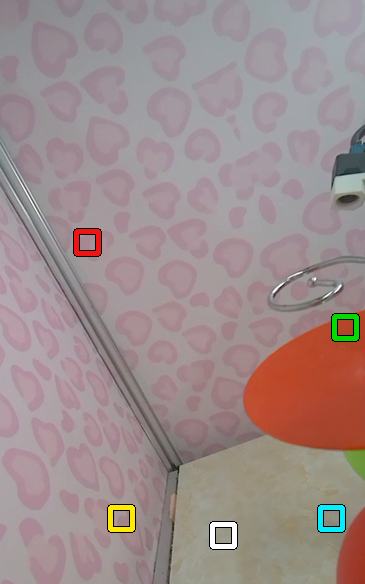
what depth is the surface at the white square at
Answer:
Around 49 cm
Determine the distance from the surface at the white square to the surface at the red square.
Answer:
Around 59 cm
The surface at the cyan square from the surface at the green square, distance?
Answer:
Around 45 cm
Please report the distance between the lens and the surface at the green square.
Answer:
Around 14 cm
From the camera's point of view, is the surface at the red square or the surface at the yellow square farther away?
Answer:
The surface at the red square
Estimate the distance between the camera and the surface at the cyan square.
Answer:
Around 45 cm
